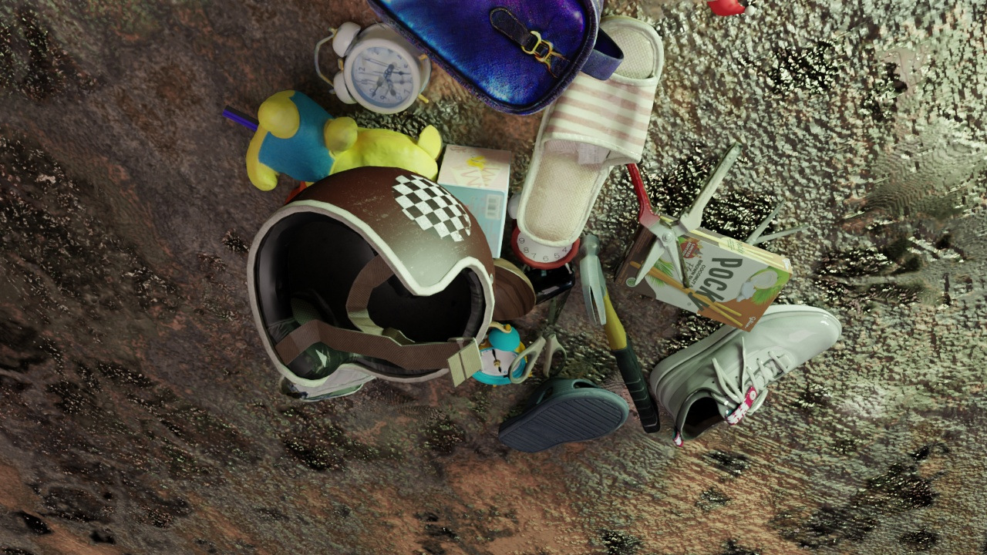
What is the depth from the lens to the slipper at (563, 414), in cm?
103.6
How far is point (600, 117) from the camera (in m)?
0.735
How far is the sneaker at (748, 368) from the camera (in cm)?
92.9
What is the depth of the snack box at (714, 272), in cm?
87.8
